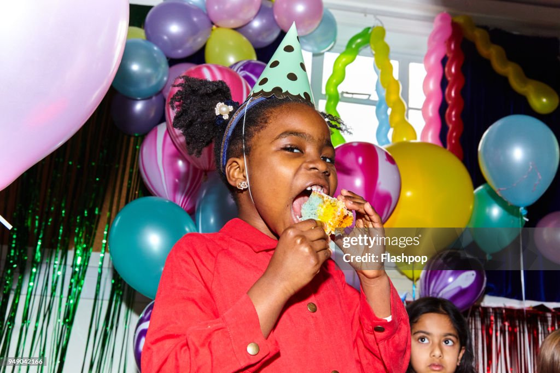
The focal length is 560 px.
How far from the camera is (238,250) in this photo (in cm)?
120

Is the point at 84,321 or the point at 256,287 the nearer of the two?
the point at 256,287

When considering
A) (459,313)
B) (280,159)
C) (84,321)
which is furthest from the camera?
(84,321)

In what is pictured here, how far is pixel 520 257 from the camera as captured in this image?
11.2 feet

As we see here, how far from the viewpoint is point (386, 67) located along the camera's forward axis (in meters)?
3.62

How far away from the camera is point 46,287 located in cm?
302

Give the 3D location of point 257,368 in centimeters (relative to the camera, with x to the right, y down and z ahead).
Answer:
(-4, 33, 102)

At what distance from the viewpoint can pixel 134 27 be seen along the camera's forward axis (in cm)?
341

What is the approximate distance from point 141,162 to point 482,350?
7.46ft

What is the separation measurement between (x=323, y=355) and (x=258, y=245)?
26 cm

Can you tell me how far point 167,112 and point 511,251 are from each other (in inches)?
86.3

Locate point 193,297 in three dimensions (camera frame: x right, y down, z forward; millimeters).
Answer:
(-167, 213, 1082)

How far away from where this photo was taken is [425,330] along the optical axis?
7.74 feet

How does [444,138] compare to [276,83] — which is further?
[444,138]

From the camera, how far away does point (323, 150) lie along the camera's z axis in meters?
1.23

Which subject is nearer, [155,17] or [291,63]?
[291,63]

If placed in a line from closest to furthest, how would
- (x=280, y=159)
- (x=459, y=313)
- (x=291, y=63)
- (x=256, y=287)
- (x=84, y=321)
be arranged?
(x=256, y=287), (x=280, y=159), (x=291, y=63), (x=459, y=313), (x=84, y=321)

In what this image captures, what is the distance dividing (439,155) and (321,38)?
127 cm

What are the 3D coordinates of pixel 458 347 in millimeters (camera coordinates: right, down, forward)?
(751, 675, 2367)

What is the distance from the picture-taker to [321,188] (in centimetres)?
118

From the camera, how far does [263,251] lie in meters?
1.22

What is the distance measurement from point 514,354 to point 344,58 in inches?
84.0

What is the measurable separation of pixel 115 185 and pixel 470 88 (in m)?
2.61
